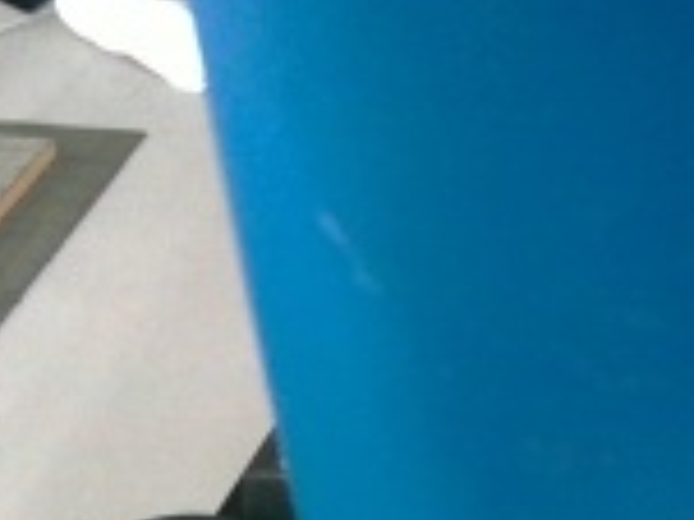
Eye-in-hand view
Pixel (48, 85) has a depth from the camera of 6.6 feet.
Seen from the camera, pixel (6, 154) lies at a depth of 5.8 feet.
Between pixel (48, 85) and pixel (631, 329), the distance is 6.7 feet.
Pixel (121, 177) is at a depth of 5.7 feet.
